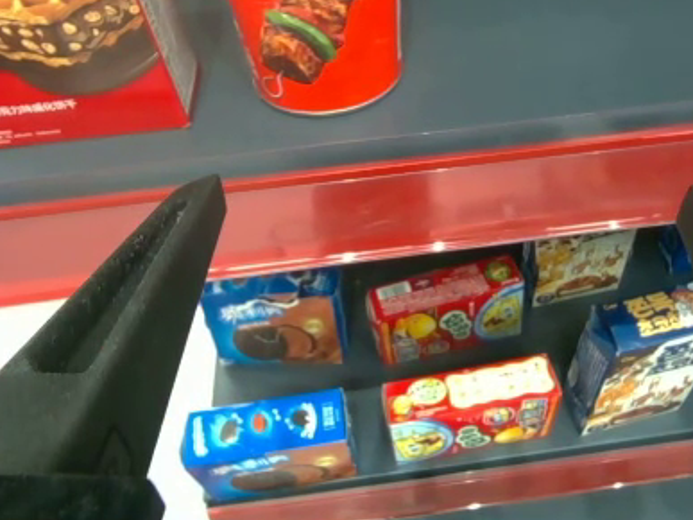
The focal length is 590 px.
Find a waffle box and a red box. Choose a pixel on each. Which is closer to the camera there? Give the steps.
Waffle box: pixel (4, 2), depth ≈ 17.9 cm
Red box: pixel (462, 409), depth ≈ 45.6 cm
Depths: 17.9 < 45.6
Closer to the camera: waffle box
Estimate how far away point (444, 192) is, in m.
0.217
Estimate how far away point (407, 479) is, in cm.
49.3
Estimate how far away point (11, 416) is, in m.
0.070
